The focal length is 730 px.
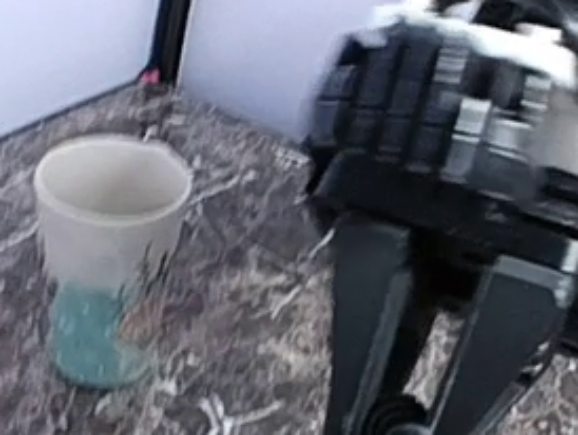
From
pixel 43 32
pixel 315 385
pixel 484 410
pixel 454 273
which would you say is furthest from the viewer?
pixel 43 32

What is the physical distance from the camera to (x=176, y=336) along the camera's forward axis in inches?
20.13

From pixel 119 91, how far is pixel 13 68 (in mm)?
151

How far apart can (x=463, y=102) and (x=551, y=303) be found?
0.167ft

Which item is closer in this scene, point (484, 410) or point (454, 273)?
point (484, 410)

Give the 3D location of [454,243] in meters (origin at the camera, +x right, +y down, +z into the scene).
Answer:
(0.041, 0.006, 0.175)

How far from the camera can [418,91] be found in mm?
169

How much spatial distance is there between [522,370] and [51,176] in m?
0.326

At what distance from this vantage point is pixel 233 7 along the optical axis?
0.890m

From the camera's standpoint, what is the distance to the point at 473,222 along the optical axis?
171 mm

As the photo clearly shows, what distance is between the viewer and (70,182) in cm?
43.8

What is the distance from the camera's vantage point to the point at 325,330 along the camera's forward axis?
1.804ft

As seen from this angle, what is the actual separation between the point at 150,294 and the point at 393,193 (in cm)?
27.3

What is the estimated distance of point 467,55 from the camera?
161 millimetres

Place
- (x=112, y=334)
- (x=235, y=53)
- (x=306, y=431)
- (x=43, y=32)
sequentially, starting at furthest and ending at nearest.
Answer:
(x=235, y=53)
(x=43, y=32)
(x=306, y=431)
(x=112, y=334)

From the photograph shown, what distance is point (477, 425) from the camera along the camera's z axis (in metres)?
0.165

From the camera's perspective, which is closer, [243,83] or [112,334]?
[112,334]

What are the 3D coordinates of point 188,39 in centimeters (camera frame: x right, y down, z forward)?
(-13.4, -23.6, 93.8)

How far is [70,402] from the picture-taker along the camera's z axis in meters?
0.440

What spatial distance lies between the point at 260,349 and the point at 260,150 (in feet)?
1.006

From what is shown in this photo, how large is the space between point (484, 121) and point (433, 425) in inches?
2.90

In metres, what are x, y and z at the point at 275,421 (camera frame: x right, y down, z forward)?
(-0.010, 0.133, 0.464)

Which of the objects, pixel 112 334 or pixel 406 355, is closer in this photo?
pixel 406 355
